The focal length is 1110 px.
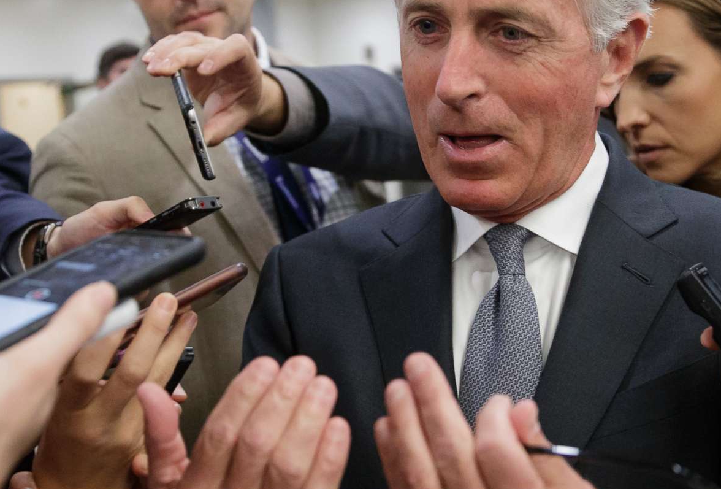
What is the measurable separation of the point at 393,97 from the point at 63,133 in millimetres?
784

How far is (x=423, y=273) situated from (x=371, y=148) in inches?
40.0

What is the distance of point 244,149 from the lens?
281 cm

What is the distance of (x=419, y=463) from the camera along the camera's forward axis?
1071 mm

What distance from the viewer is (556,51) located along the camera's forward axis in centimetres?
156

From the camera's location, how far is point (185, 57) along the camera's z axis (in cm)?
202

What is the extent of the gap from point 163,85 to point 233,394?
1.60m

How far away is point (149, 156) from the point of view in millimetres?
2596

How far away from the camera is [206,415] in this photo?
2.47 meters

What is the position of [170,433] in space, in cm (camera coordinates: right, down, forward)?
(-21, 21, 124)

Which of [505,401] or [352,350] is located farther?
[352,350]

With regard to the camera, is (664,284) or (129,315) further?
(664,284)

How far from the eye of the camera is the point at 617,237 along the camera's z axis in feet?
5.11

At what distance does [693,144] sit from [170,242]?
1.61 m

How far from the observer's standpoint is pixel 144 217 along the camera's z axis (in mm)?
1894

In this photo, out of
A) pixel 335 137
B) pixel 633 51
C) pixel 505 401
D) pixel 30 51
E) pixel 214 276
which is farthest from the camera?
pixel 30 51

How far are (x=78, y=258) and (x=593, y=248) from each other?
0.71m

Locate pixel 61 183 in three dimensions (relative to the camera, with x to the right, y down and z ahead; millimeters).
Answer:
(-680, -140, 2625)

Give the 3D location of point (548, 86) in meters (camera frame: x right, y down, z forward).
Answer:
(0.27, -0.22, 1.56)

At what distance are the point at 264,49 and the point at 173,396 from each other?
4.91ft

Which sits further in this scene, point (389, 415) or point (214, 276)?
point (214, 276)

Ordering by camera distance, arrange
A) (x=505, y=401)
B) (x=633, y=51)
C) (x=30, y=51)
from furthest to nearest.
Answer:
(x=30, y=51) > (x=633, y=51) > (x=505, y=401)

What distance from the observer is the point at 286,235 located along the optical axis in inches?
108
